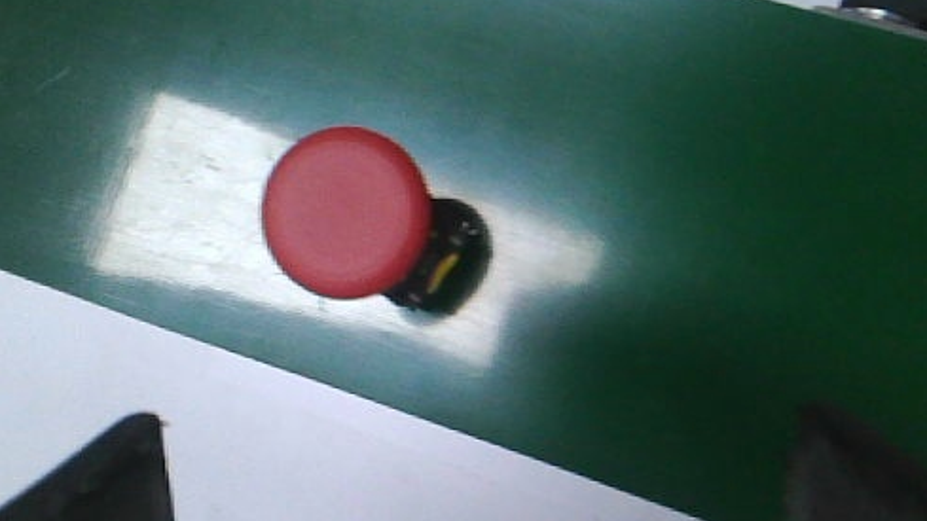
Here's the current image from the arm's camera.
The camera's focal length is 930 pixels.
> Is the red button left or right of the gripper, and by how much? Answer in a sentence.
Relative to the jaws, the side-to-side position of the red button is 0.9 inches to the left.
> Teleop check: in the wrist view, should I jog up or down to line up with the red button, and how far? Answer in a sentence.
In the end effector frame, the vertical misalignment between the approach axis and the red button is 1.0 inches up.
